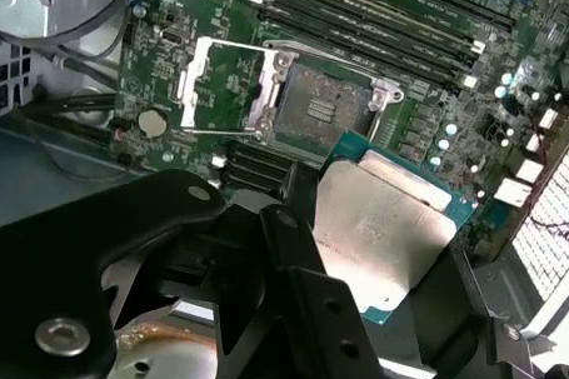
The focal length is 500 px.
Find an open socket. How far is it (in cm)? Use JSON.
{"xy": [314, 95], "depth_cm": 35.1}
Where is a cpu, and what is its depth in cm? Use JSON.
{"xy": [383, 232], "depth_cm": 14.9}
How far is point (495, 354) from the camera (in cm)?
11.0
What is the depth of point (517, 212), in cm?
37.1
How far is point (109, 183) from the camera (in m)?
0.36
